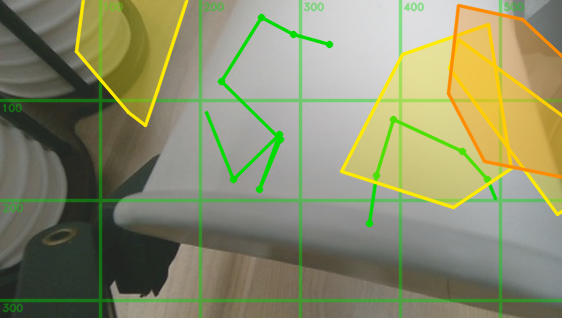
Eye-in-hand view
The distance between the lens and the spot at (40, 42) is 12.9 cm.
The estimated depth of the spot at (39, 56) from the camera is 13.4 cm.
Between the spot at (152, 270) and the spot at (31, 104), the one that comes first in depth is the spot at (152, 270).
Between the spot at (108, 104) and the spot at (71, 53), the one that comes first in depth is the spot at (71, 53).
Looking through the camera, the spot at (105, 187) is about 16.5 cm away.
